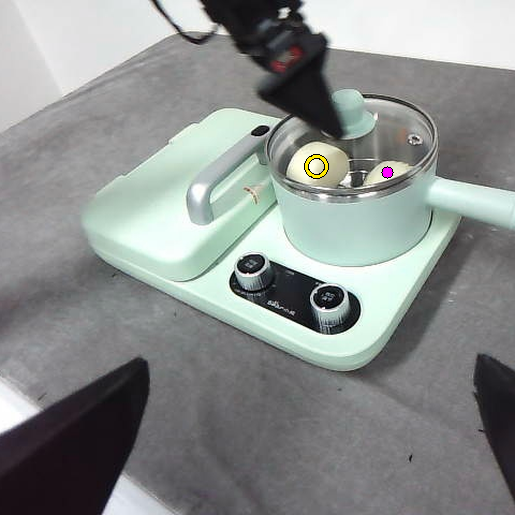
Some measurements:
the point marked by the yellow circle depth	46.0 cm
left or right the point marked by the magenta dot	Right
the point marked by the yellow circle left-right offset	0.5 cm right
